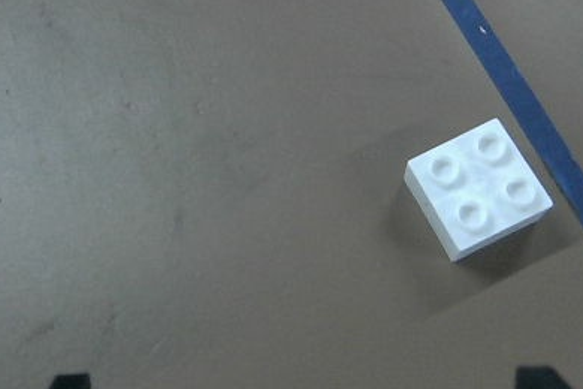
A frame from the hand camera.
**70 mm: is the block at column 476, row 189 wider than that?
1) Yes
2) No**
2

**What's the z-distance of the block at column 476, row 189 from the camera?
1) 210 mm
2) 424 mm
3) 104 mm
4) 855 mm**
1

